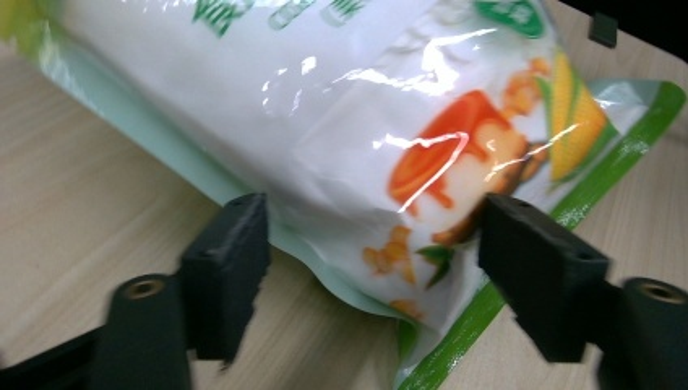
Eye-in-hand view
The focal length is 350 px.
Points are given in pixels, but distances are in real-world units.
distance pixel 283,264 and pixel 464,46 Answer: About 10.0 centimeters.
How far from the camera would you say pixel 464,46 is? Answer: About 9.1 centimeters.
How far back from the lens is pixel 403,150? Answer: About 8.7 centimeters.
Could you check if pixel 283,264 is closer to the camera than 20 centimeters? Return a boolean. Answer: True
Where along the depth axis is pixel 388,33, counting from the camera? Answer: About 8.9 centimeters.
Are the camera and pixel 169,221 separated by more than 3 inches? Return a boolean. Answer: True
